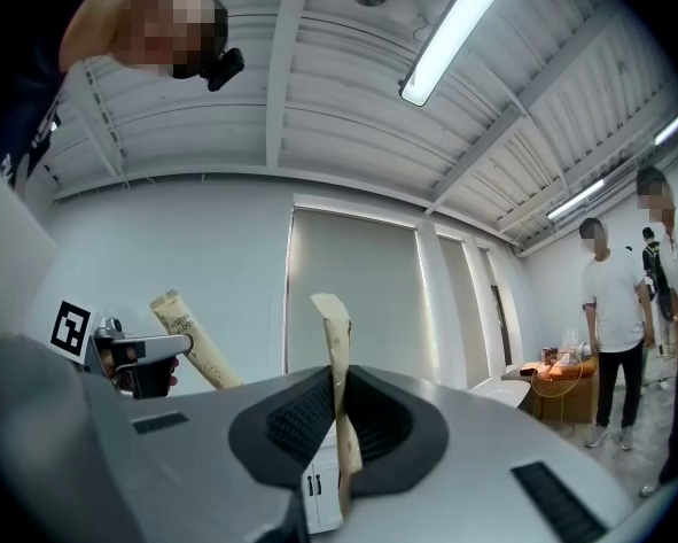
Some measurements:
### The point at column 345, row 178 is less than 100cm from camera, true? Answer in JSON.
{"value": false}

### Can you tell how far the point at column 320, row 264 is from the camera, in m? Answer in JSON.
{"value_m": 1.671}

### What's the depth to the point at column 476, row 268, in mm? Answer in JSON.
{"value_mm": 2284}

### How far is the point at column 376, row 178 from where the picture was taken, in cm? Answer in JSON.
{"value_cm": 186.2}

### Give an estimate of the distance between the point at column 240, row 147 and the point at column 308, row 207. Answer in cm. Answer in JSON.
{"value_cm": 93.8}

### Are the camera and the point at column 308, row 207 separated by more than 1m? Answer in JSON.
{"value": true}

